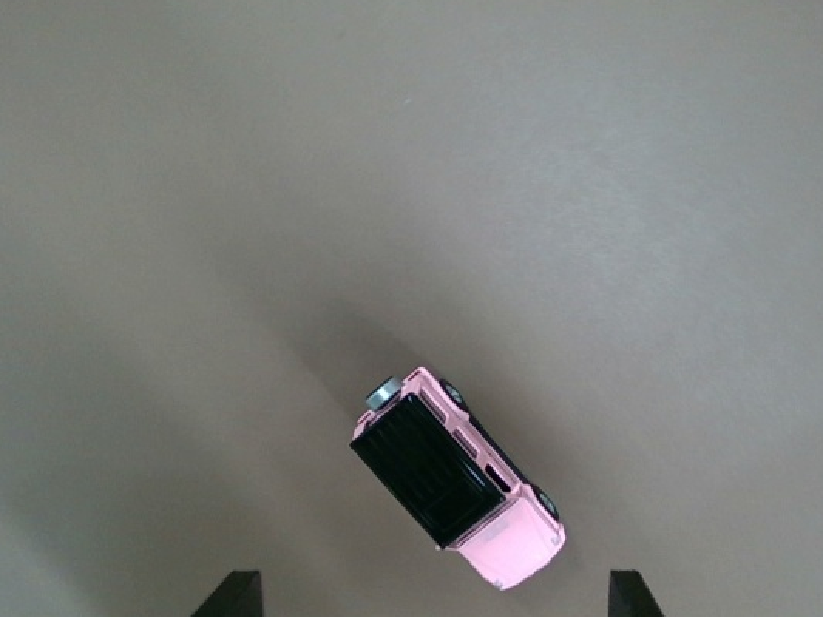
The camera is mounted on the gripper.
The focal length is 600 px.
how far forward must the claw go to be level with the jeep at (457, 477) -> 0.122 metres.
